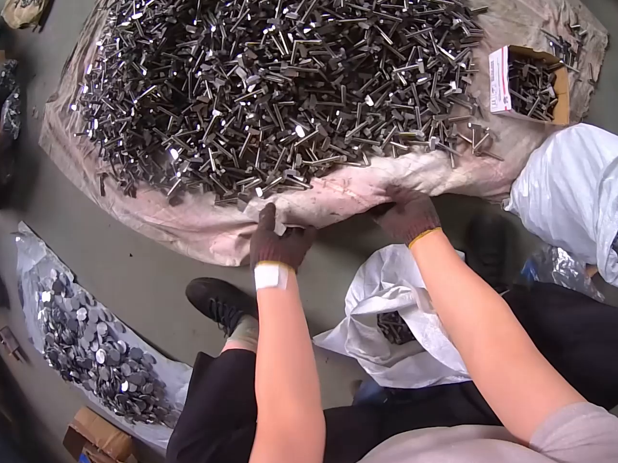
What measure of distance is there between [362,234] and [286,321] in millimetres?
232

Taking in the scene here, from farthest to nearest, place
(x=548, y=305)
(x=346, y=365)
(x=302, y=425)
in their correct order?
1. (x=346, y=365)
2. (x=548, y=305)
3. (x=302, y=425)

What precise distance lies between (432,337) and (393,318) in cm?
17.2

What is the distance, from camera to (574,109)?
0.414m

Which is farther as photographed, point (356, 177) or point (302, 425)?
point (356, 177)

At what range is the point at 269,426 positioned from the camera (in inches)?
10.63

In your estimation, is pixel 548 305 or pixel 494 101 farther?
pixel 494 101

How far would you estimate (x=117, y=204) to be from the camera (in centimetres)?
61.2

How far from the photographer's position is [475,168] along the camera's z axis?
47.1 cm

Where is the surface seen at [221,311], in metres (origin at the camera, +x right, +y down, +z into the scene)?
(-0.183, 0.161, 0.571)

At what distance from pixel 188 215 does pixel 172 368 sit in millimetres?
490

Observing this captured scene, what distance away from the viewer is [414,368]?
445 millimetres

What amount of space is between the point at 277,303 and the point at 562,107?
24.86 inches

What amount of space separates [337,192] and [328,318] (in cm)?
27.8

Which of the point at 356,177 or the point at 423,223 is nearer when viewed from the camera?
the point at 423,223

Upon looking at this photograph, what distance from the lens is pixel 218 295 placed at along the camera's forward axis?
0.589m

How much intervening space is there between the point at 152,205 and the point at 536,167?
80.4 cm

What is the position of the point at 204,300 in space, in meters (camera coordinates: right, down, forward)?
(-0.224, 0.143, 0.584)

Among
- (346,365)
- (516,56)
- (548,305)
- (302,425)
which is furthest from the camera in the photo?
(346,365)

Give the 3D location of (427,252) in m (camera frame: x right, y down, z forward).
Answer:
(0.167, 0.029, 0.393)

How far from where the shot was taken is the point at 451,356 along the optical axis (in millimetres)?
358

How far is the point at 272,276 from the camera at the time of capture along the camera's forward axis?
40.6 cm

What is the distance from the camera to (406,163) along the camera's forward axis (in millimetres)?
478
